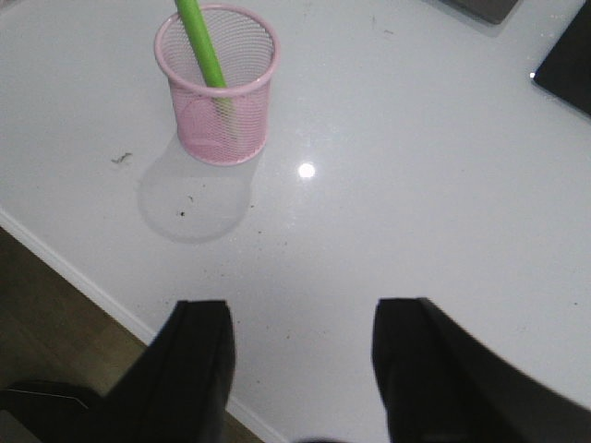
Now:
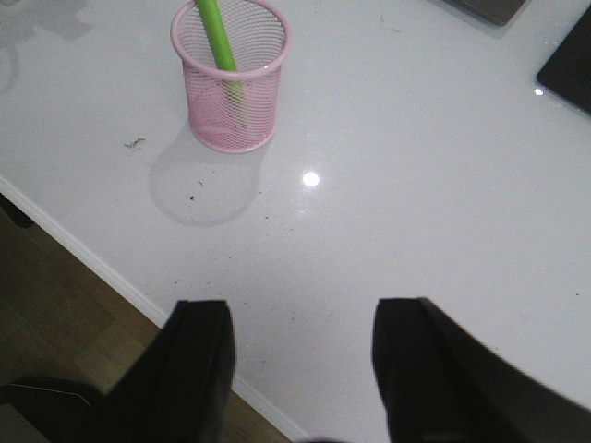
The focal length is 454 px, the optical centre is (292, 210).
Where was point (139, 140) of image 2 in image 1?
[127, 155]
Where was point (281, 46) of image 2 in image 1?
[270, 58]
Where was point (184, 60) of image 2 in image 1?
[170, 77]
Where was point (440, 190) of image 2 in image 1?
[436, 198]
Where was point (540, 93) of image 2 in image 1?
[538, 93]
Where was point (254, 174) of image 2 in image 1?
[246, 187]
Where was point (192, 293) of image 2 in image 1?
hidden
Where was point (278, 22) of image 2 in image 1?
[266, 34]
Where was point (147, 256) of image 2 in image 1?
[137, 276]
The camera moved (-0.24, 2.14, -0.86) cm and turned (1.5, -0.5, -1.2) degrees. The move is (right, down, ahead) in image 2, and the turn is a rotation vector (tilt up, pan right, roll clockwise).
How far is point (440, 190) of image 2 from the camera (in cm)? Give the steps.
In image 1: (436, 198)
Lens distortion: small
With the camera's turn undone = (436, 198) rotated by (-1.5, 0.5, 1.2) degrees = (440, 213)
Shift in y = 213 - 190 = 23 px
Pixels from centre = 213 - 210 = 3 px
Depth = (focal length * move down - pixels from centre * move ahead) / shift = (454 * 2.14 - 3 * (-0.86)) / 23 = (971.56 - (-2.58)) / 23 = 974.14 / 23 = 42.4 cm
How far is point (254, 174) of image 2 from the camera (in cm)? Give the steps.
In image 1: (246, 187)
Lens distortion: small
With the camera's turn undone = (246, 187) rotated by (-1.5, 0.5, 1.2) degrees = (250, 198)
Shift in y = 198 - 174 = 24 px
Pixels from centre = 198 - 210 = -12 px
Depth = (focal length * move down - pixels from centre * move ahead) / shift = (454 * 2.14 - (-12) * (-0.86)) / 24 = (971.56 - 10.32) / 24 = 961.24 / 24 = 40.1 cm
